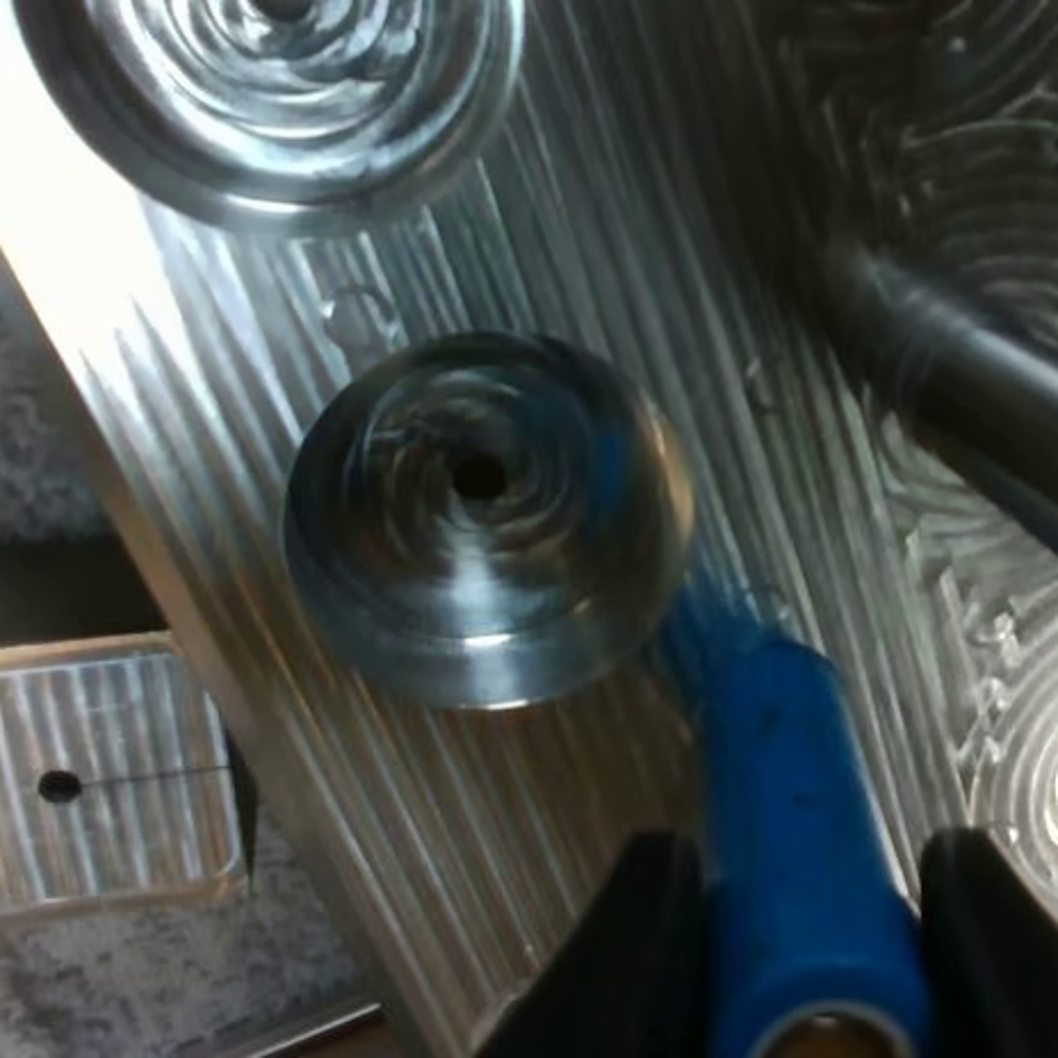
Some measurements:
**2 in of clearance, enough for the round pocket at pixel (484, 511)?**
Yes

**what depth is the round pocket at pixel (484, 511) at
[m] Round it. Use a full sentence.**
The distance from the camera to the round pocket at pixel (484, 511) is 0.15 m.

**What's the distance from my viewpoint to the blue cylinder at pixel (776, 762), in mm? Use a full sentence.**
The blue cylinder at pixel (776, 762) lies at roughly 117 mm from the camera.

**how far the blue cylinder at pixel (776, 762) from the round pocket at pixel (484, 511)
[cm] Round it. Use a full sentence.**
The blue cylinder at pixel (776, 762) and the round pocket at pixel (484, 511) are 5 cm apart.

